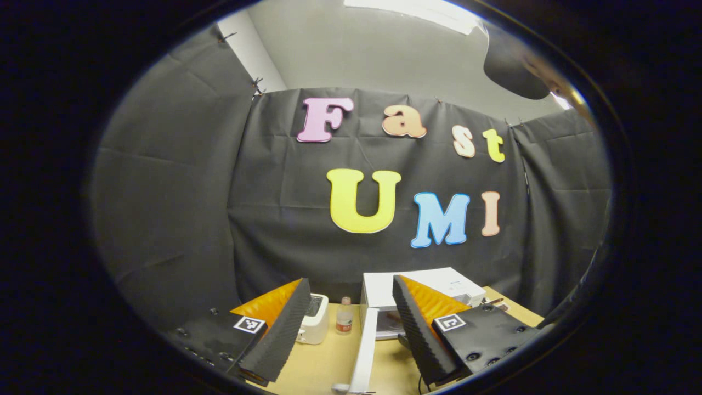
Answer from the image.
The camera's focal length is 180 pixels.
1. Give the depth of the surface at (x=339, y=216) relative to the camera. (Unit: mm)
Depth: 772 mm.
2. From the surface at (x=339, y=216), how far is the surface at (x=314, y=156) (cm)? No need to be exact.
About 35 cm apart.
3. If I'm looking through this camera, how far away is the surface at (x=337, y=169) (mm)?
The depth is 808 mm.
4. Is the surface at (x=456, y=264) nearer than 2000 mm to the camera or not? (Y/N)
Y
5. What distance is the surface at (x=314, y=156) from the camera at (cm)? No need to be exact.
I'd estimate 81 cm.
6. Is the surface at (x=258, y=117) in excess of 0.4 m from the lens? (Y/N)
Y
